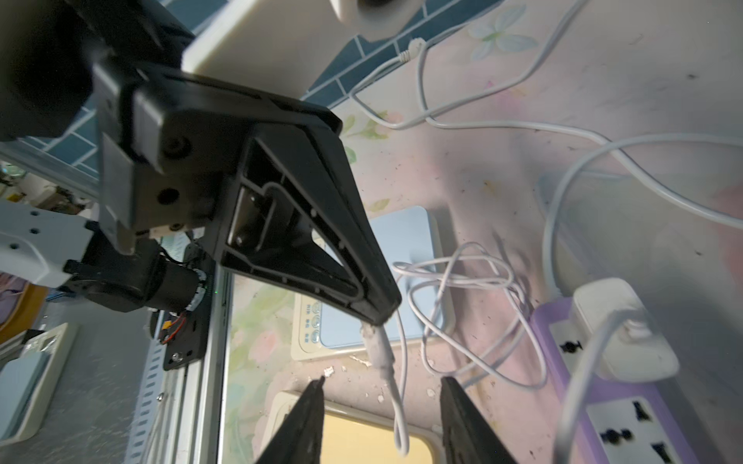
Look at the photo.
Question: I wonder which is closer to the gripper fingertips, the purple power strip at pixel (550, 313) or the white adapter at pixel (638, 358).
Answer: the white adapter

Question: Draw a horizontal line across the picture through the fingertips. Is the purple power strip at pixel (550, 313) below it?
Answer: no

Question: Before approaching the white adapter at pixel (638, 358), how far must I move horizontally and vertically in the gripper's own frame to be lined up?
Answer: 13.6 cm to the right, 2.4 cm down

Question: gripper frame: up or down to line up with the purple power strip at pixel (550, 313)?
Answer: down

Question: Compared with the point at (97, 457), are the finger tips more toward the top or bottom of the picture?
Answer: top

